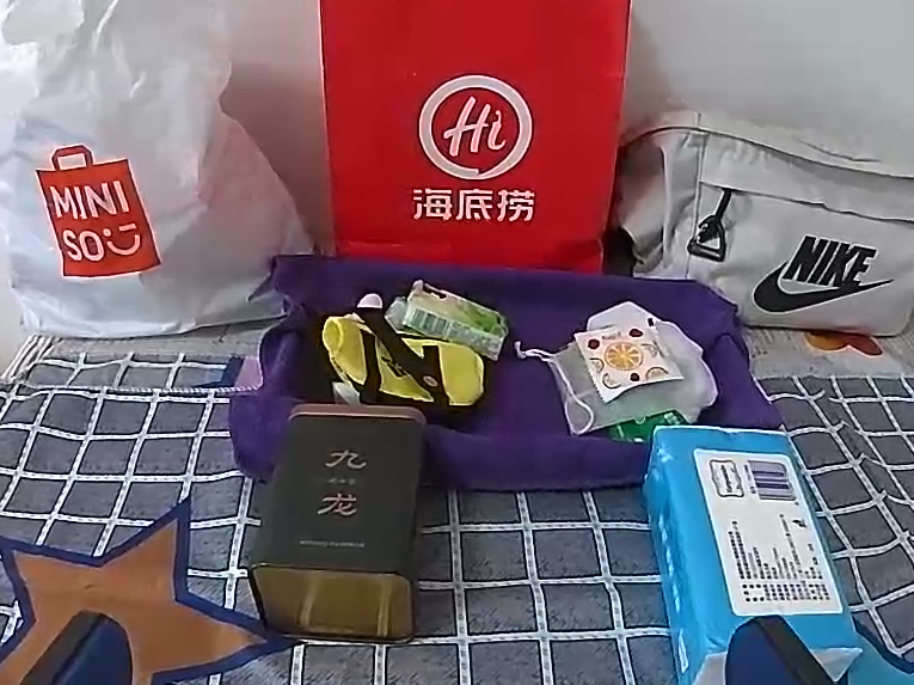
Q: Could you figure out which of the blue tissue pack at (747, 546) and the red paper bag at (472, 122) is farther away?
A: The red paper bag.
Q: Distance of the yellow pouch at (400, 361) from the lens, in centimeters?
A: About 49.1 centimeters.
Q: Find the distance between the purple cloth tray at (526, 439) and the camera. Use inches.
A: About 17.5 inches.
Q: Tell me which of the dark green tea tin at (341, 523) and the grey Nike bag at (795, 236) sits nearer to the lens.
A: The dark green tea tin.
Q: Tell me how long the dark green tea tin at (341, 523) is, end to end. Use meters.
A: About 0.130 meters.
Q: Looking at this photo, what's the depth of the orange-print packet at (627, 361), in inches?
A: About 19.9 inches.
